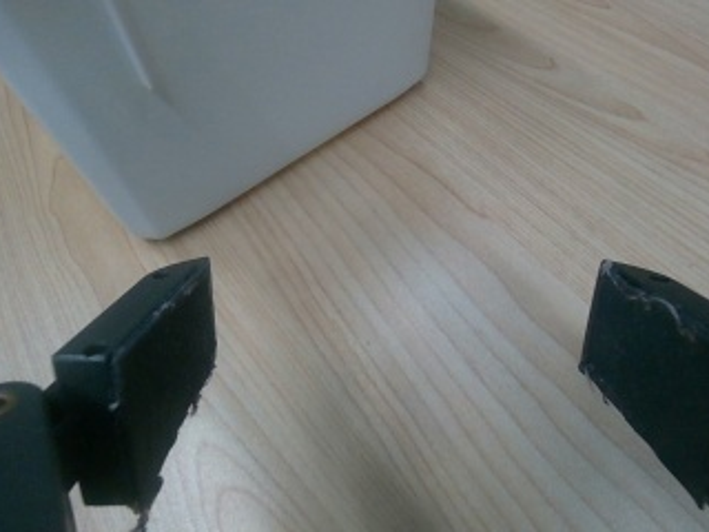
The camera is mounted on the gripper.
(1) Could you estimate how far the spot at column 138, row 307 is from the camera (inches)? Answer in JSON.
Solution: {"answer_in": 3.0}
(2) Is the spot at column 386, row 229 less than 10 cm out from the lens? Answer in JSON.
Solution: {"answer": false}
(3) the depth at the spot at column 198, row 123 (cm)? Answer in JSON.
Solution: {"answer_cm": 16.3}
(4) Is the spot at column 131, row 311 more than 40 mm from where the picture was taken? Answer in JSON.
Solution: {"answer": true}
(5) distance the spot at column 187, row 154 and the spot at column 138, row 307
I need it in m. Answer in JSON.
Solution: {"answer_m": 0.107}
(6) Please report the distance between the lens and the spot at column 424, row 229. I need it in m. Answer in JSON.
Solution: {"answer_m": 0.188}
